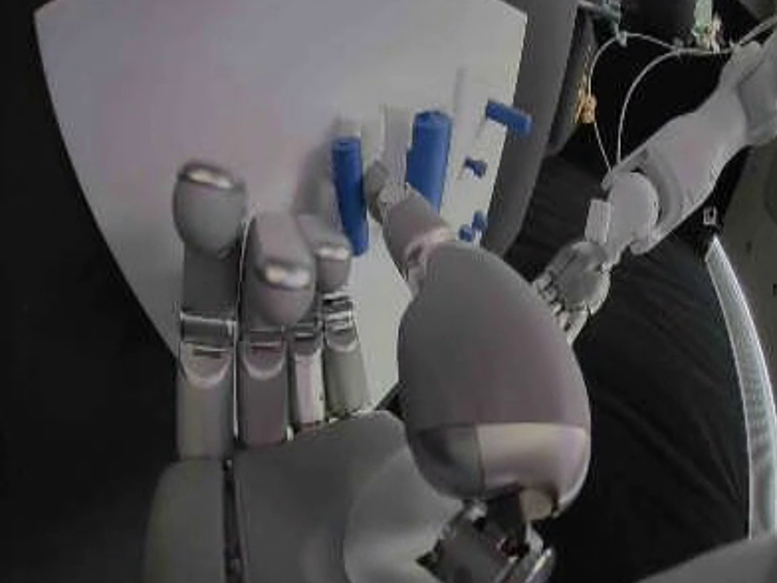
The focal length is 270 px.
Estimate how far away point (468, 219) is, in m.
0.312
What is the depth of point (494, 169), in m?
0.325
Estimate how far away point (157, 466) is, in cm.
12.1
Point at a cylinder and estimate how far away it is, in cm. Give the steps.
Location: (431, 157)
Edge pixels: (406, 156), (448, 161)
Span in pixels = √((448 - 406)² + (161 - 156)²) = 42 px
Actual span ≈ 2.5 cm
Depth = focal length × actual span / span in pixels = 270 × 2.5 / 42 = 16.1 cm
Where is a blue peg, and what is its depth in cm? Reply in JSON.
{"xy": [351, 189], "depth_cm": 13.0}
